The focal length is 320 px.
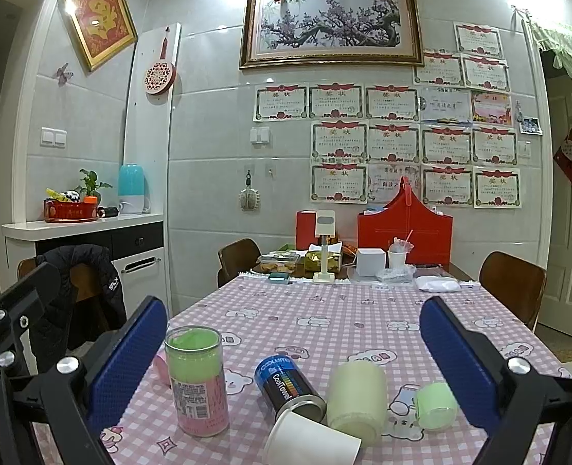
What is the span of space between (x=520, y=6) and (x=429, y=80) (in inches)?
35.29

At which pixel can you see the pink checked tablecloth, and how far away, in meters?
(324,316), 0.756 meters

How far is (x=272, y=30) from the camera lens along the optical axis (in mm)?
1473

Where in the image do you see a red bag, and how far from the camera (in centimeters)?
(404, 223), 126.1 centimeters

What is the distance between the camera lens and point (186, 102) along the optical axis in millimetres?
1650

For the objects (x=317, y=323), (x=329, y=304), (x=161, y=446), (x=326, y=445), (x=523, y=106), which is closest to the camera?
(x=326, y=445)

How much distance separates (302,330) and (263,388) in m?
0.293

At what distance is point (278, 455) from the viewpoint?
0.261 m

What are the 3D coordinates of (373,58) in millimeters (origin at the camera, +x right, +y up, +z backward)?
(435, 861, -1371)

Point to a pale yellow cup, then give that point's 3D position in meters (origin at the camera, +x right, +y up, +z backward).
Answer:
(358,395), at (0.082, -0.191, -0.329)

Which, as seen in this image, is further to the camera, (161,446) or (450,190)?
(450,190)

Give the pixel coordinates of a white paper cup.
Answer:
(313, 445)

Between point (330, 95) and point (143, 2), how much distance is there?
60.00 inches

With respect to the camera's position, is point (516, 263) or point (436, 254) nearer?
point (516, 263)

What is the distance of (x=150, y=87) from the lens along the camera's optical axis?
1619mm

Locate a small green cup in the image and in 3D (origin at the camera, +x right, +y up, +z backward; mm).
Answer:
[435, 406], at (179, -215, -315)

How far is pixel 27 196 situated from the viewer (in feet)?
3.583

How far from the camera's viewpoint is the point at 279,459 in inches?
10.28

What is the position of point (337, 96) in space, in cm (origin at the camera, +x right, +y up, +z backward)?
(25.3, 67.0, -145.9)

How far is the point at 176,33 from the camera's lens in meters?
1.581

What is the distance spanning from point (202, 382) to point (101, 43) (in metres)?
1.887

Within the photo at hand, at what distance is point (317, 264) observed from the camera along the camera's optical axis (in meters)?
1.163
